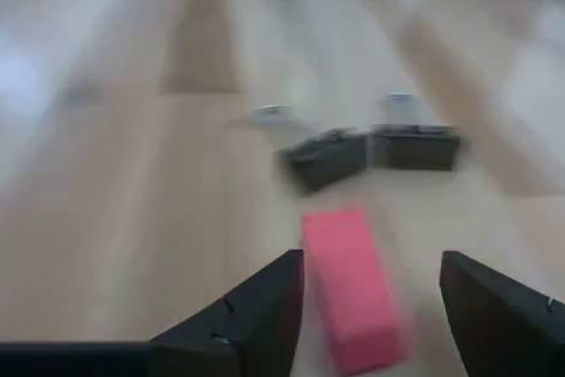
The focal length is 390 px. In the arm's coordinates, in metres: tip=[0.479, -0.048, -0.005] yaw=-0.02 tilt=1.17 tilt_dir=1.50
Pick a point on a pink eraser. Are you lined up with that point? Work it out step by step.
Pink eraser: at (354, 288)
Spot straight below the gripper: (370, 274)
Offset right in the picture ≈ -0.005 m
Offset up in the picture ≈ -0.005 m
Picture right, in the arm's axes = (cos(yaw), sin(yaw)) = (cos(-0.02), sin(-0.02)) = (1.000, -0.020)
Picture up, in the arm's axes = (-sin(yaw), cos(yaw)) = (0.020, 1.000)
Move = offset right · picture right + offset up · picture up = -0.005 · (1.000, -0.020) + (-0.005) · (0.020, 1.000) = (-0.005, -0.005) m
New position = tip + move = (0.479, -0.048) + (-0.005, -0.005) = (0.474, -0.053) m
Length of the move = √((-0.005)² + (-0.005)²) = 0.007 m
Lined up (within 0.02 m)? 0.007 < 0.02, so yes
